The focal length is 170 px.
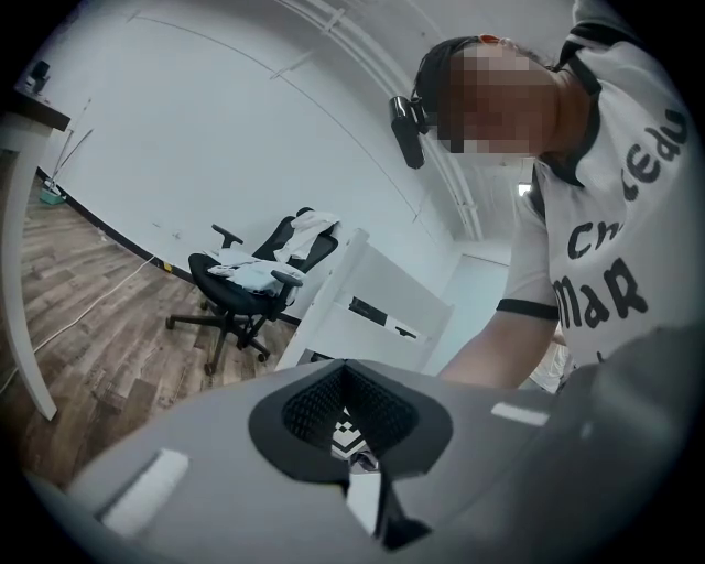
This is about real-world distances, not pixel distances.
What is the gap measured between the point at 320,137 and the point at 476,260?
10.030ft

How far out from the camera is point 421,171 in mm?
2142

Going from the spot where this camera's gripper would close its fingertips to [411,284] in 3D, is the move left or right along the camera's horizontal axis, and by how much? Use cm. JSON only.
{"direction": "right", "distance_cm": 13.4}

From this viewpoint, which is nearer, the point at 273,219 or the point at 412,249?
the point at 273,219

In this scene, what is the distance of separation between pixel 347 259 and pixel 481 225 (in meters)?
3.70

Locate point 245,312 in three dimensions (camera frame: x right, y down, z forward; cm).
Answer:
(-44.9, 15.0, 66.5)

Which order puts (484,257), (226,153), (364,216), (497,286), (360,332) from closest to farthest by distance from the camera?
(360,332) → (226,153) → (364,216) → (497,286) → (484,257)

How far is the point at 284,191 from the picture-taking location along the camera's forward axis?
4.546ft

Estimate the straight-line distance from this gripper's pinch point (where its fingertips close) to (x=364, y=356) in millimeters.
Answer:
247

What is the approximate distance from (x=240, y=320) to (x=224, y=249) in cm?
48.4

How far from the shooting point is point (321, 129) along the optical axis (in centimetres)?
133.4

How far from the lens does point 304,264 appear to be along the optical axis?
3.585 ft

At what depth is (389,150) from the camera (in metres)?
1.78

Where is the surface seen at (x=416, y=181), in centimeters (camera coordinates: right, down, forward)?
(104.8, -144.8, 214.3)

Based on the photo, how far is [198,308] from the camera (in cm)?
99.7

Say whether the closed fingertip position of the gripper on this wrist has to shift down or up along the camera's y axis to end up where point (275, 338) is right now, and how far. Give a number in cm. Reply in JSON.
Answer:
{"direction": "down", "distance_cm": 47.4}

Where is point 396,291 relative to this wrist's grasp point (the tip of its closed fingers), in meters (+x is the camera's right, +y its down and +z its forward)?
(0.095, -0.027, 0.223)

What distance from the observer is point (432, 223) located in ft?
8.34

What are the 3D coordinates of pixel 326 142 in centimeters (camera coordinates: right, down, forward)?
(-19.9, -139.1, 140.8)

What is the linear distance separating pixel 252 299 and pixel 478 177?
3.37m

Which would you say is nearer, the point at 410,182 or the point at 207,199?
the point at 207,199

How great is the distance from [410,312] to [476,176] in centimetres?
312.1

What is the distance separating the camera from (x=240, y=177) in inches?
45.77

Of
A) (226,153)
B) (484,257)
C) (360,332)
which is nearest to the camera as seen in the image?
(360,332)

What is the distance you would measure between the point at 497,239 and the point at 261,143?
3.70 m

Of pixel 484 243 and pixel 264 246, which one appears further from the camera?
pixel 484 243

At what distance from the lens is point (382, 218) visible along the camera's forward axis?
6.610 feet
